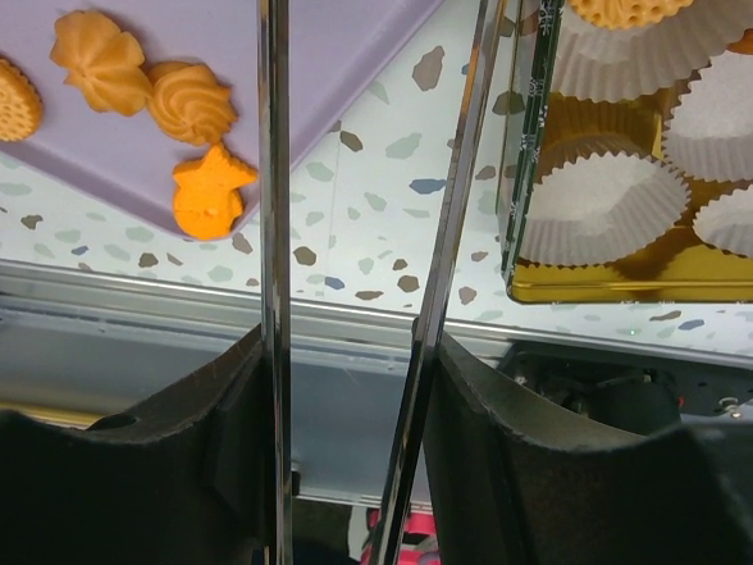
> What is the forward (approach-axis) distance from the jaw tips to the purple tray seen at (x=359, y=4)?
approximately 11.6 cm
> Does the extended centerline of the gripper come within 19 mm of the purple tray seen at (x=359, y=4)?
no
